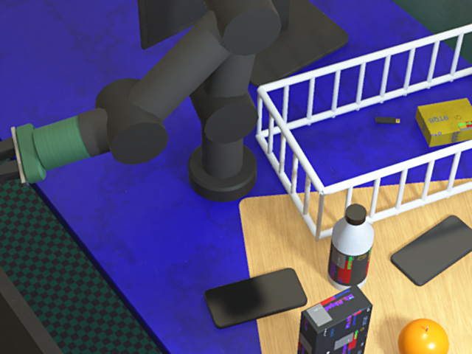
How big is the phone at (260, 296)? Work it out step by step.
True size ≈ 14.4 cm
Opposite edges: (209, 310), (301, 285)
Size in pixels = √((301 − 209)² + (310 − 285)²) = 95 px
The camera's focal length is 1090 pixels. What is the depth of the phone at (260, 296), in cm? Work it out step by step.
Distance = focal length × true size / size in pixels = 1090 × 14.4 / 95 = 165.2 cm
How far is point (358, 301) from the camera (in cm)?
141.9
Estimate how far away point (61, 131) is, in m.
1.54
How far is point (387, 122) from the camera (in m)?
1.85
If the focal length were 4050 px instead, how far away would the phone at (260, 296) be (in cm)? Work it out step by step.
Distance = focal length × true size / size in pixels = 4050 × 14.4 / 95 = 613.9 cm
